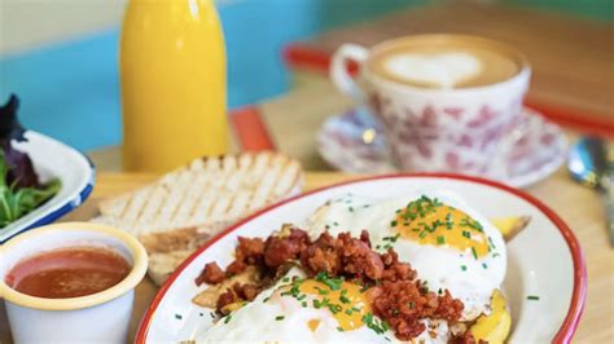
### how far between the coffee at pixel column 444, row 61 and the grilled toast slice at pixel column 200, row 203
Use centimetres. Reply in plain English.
It comes to 20.5 centimetres.

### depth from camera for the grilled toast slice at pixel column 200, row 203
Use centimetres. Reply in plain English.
The camera is 70.4 centimetres from the grilled toast slice at pixel column 200, row 203.

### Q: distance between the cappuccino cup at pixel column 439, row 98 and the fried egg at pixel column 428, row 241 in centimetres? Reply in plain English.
Best guess: 17.8 centimetres.

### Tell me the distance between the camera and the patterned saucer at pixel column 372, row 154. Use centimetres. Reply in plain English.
About 84.4 centimetres.

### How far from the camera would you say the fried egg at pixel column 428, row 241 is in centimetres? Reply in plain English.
61.3 centimetres from the camera.

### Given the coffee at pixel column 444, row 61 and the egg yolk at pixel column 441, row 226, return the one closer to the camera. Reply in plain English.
Going with the egg yolk.

